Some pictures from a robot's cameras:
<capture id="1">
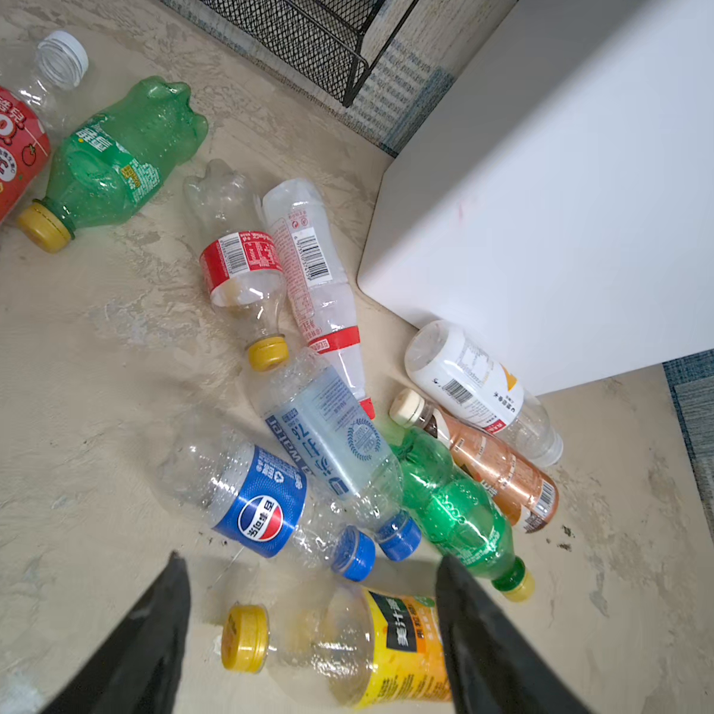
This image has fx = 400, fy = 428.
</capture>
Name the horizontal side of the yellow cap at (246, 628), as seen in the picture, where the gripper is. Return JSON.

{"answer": "right"}

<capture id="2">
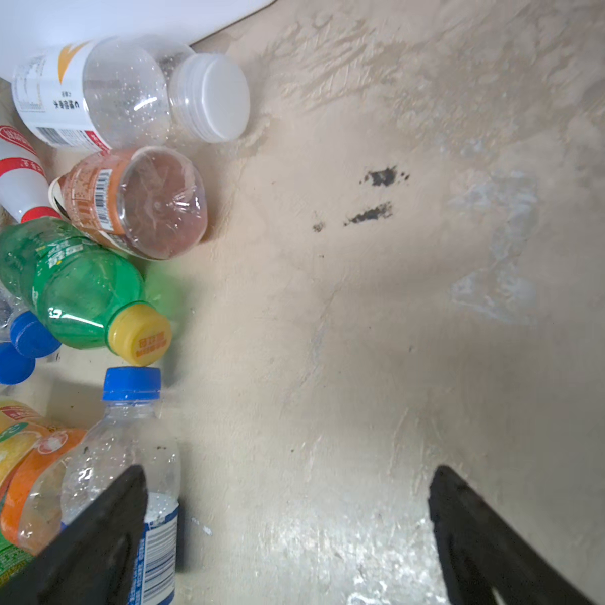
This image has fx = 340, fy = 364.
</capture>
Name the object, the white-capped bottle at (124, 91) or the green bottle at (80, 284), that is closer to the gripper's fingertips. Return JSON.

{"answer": "green bottle"}

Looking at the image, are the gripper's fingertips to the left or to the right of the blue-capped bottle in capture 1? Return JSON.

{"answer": "right"}

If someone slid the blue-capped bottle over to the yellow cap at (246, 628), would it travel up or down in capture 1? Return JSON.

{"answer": "down"}

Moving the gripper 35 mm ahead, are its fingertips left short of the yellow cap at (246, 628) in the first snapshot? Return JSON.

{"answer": true}

